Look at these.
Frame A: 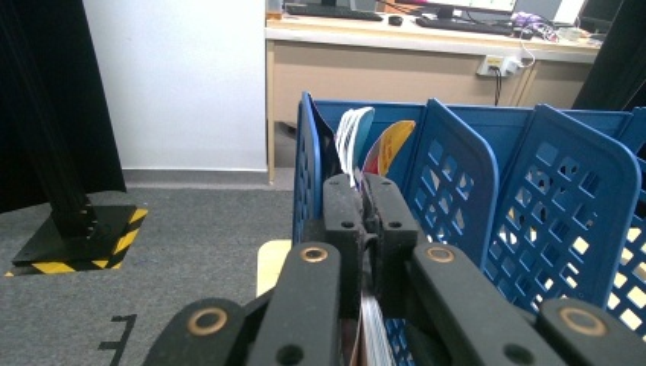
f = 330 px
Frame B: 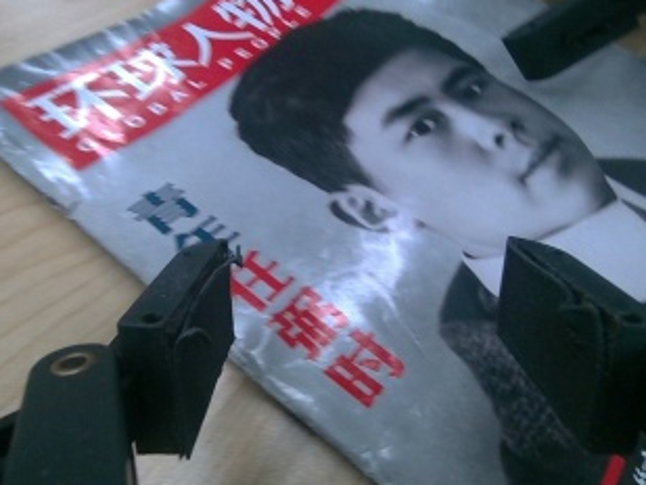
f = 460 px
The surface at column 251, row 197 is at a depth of 6.0 inches.
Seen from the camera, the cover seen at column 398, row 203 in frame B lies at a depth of 6.0 inches.
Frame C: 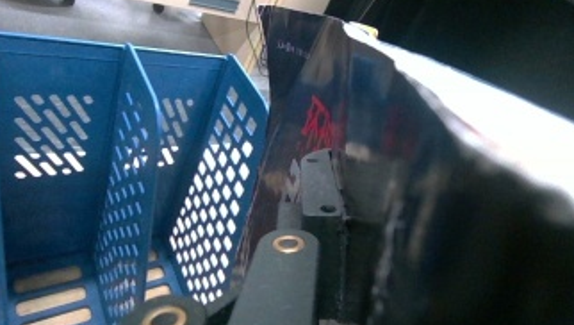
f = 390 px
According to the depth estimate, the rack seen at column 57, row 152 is 12.6 inches from the camera.
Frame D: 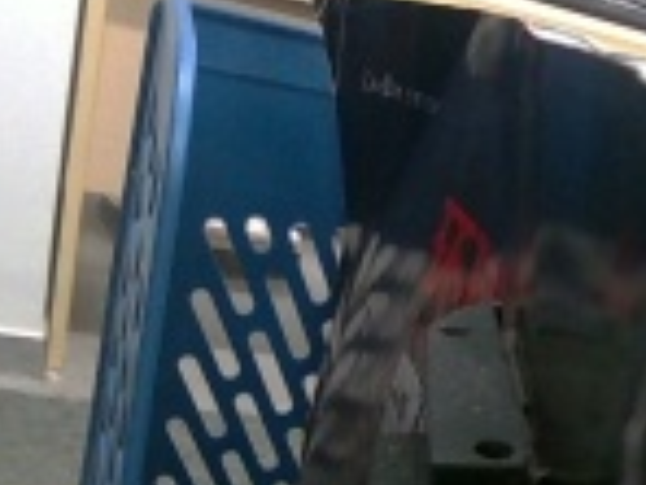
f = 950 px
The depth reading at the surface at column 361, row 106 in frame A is 8.3 inches.
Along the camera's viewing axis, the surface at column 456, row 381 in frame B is 4.8 inches out.
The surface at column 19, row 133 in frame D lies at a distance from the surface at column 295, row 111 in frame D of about 50.9 inches.
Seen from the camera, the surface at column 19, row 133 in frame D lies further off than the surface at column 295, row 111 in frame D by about 47.8 inches.
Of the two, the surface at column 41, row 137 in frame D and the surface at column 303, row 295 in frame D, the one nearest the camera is the surface at column 303, row 295 in frame D.
